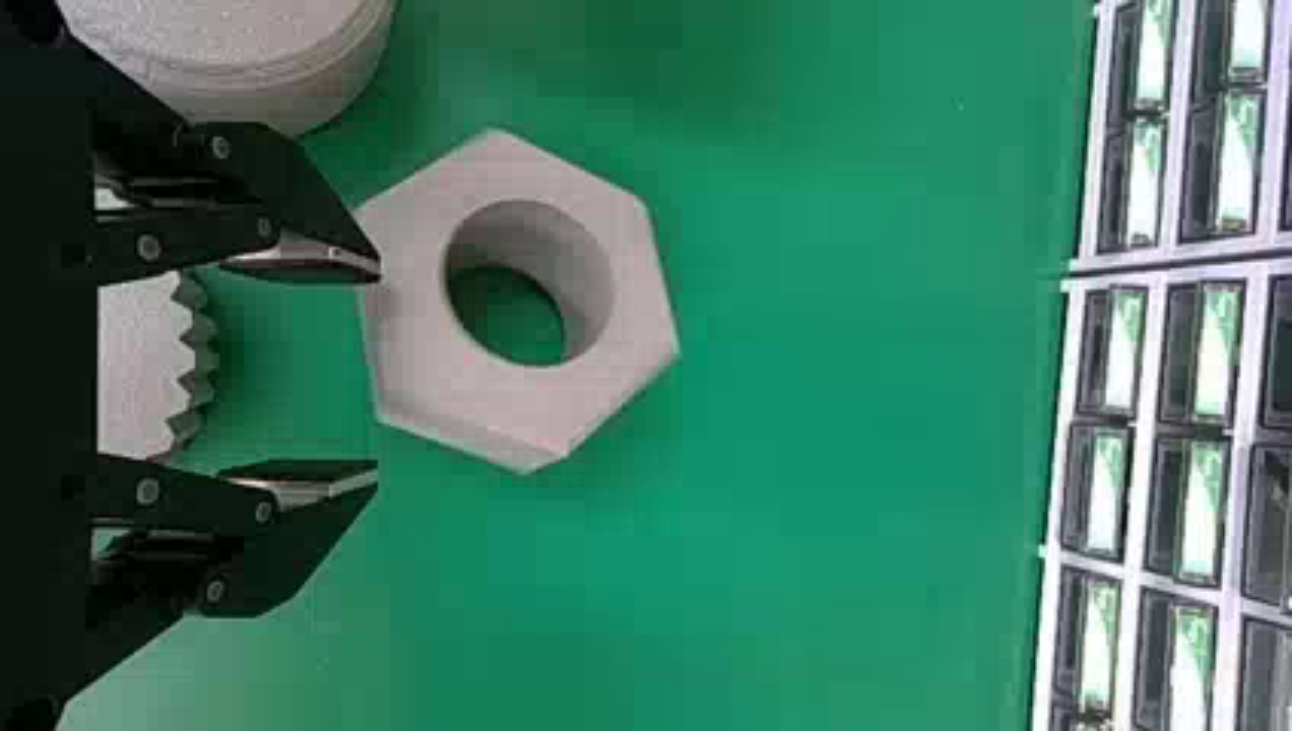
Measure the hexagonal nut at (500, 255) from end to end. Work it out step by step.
Actual span ~ 9.9 cm
Edge pixels: (474, 142), (548, 463)
Span in pixels = sqrt((548 - 474)**2 + (463 - 142)**2) = 329 px
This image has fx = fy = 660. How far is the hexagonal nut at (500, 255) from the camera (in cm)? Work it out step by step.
Distance from the camera = focal length * actual span / span in pixels = 660 * 9.9 / 329 = 19.9 cm
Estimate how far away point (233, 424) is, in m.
0.203
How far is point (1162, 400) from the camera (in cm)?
33.8
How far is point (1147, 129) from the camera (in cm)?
36.6
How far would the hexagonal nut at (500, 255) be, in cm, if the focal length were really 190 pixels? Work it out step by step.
Distance from the camera = focal length * actual span / span in pixels = 190 * 9.9 / 329 = 5.7 cm
